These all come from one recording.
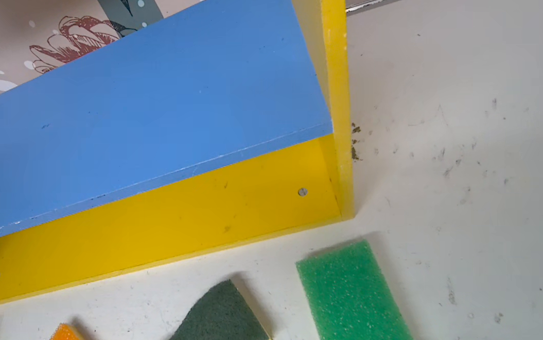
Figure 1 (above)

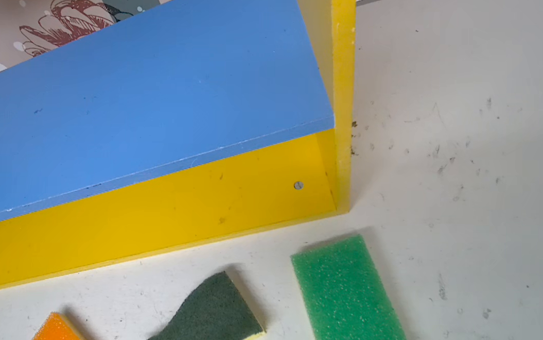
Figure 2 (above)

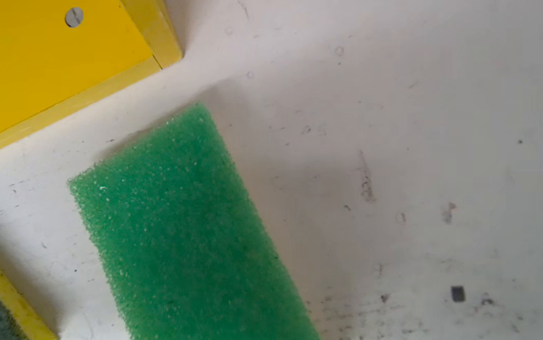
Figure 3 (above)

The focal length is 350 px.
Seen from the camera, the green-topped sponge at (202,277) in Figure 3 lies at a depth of 12.9 cm.
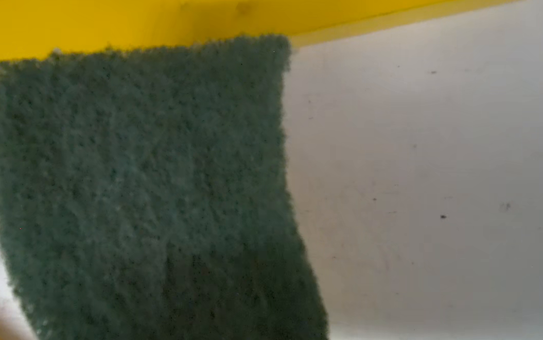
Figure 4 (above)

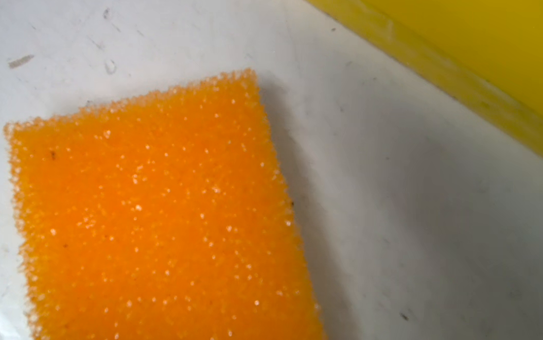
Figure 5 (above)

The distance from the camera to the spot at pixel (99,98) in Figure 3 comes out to 16.2 cm.
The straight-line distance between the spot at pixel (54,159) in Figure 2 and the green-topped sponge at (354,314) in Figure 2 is 29.1 cm.
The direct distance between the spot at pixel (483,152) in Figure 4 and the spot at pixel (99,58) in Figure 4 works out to 16.4 cm.
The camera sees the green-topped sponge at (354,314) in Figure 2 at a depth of 30.1 cm.
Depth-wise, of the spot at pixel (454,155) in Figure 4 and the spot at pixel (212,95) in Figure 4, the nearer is the spot at pixel (212,95) in Figure 4.
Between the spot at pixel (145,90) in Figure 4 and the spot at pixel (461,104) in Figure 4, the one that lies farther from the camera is the spot at pixel (461,104) in Figure 4.
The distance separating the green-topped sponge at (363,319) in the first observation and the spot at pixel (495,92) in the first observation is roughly 26.5 cm.
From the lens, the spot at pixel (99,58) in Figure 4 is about 7.3 cm away.
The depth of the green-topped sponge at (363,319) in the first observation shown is 29.7 cm.
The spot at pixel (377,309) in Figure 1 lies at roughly 30.0 cm from the camera.
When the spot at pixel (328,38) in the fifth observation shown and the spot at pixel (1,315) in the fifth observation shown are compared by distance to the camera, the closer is the spot at pixel (1,315) in the fifth observation shown.
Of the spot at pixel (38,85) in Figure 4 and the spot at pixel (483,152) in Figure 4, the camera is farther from the spot at pixel (483,152) in Figure 4.
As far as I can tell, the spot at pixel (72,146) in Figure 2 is 28.8 cm from the camera.
